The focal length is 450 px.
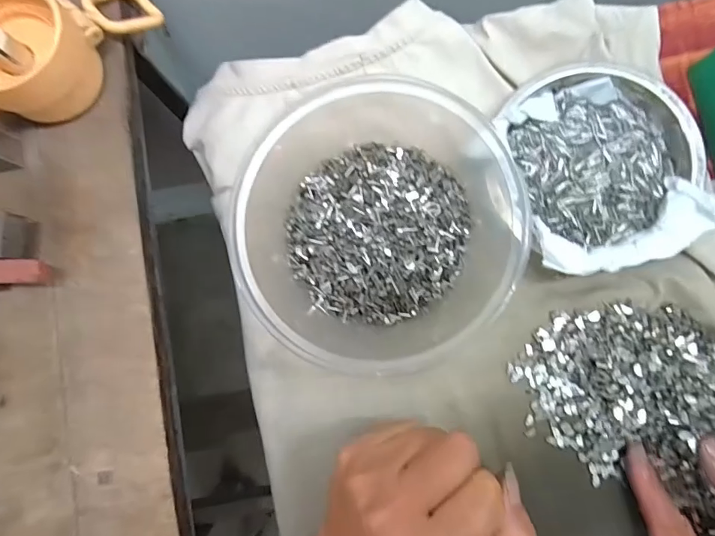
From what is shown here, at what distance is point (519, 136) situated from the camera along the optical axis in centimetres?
27.7

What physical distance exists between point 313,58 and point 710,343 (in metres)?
0.300

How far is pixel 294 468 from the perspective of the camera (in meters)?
0.279

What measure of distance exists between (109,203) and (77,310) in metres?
0.063

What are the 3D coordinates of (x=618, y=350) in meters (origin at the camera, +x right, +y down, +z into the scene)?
(0.153, 0.048, 0.262)

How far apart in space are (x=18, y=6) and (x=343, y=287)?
0.757 feet

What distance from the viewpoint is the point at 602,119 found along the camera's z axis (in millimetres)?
275

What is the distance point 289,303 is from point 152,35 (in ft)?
0.693

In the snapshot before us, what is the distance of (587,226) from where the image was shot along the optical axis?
274 millimetres

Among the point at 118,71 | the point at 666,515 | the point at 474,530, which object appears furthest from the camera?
the point at 118,71

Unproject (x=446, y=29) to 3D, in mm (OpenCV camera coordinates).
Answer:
(58, -156, 285)

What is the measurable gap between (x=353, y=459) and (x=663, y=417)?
18.4 centimetres

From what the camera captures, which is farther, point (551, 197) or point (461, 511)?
point (551, 197)

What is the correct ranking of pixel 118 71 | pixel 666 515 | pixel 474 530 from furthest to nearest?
1. pixel 118 71
2. pixel 666 515
3. pixel 474 530

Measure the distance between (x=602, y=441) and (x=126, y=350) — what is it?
0.908 ft

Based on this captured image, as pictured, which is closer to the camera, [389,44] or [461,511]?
[461,511]

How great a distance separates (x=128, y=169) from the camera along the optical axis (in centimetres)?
26.4

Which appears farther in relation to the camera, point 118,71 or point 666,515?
point 118,71

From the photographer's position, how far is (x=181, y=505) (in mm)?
256

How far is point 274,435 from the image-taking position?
11.08 inches

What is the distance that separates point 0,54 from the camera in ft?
0.743

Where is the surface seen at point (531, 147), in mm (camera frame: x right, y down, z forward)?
(110, -76, 276)

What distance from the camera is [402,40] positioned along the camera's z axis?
28.5 centimetres
